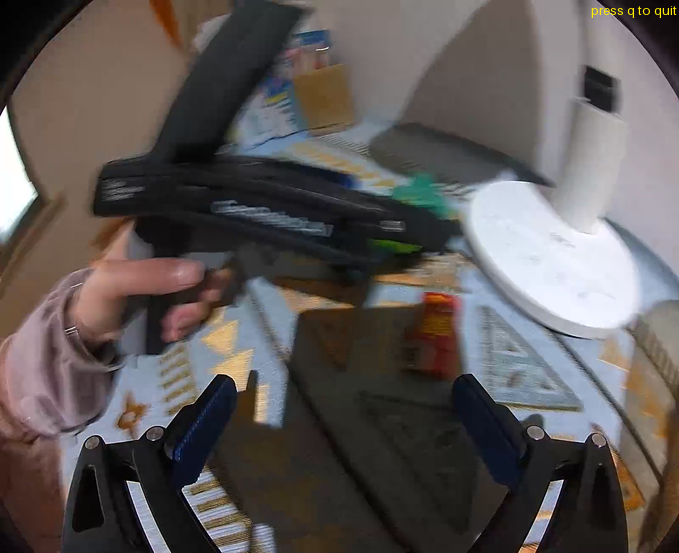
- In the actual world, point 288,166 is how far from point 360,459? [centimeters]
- Around 17.5 centimeters, point to point.
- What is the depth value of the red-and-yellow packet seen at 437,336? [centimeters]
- It's roughly 12.2 centimeters from the lens.
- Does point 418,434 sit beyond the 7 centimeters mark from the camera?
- Yes.
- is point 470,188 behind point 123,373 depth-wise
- Yes.
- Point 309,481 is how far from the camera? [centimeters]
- Estimated at 9.3 centimeters.
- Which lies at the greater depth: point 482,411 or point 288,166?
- I'd go with point 288,166.
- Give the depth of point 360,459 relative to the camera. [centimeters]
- That's 9.6 centimeters.
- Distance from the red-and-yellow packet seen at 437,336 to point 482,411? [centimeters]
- It's about 4.8 centimeters.
